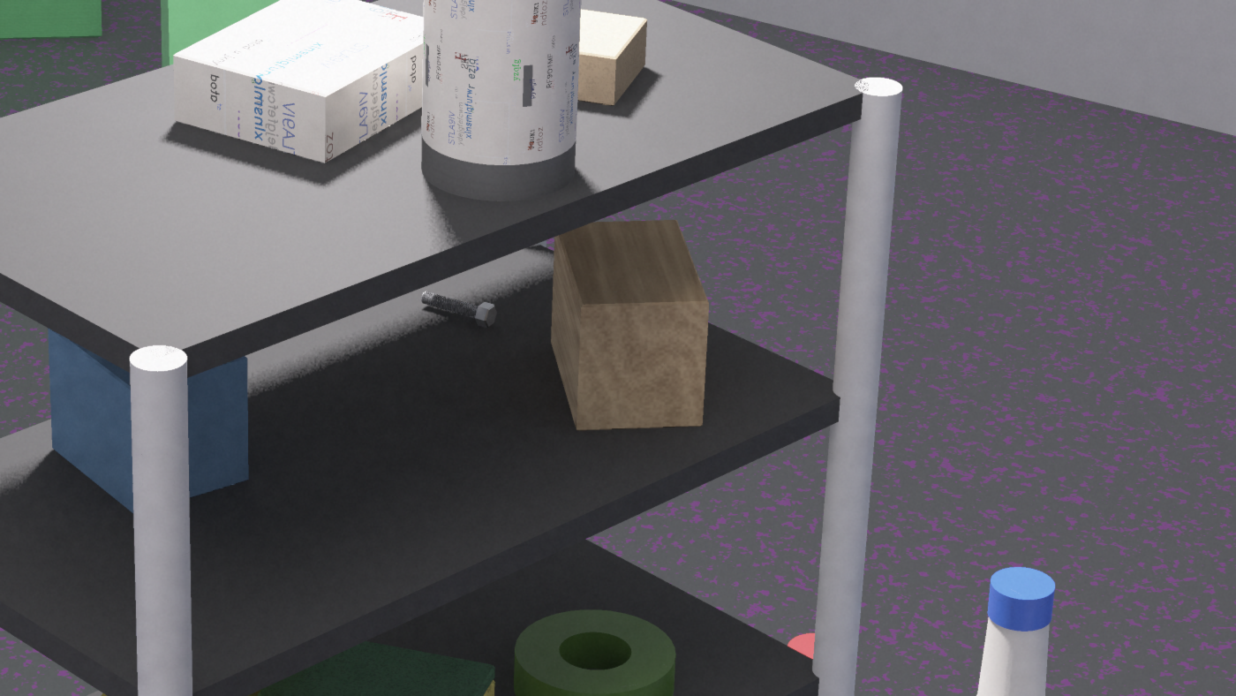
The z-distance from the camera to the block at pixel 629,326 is 1.49 metres.
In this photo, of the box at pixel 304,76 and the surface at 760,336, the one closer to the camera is the box at pixel 304,76.
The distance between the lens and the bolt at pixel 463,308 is 1.60 metres.
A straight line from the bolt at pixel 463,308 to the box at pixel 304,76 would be 0.22 metres long.
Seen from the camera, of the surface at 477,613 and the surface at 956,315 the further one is the surface at 956,315.
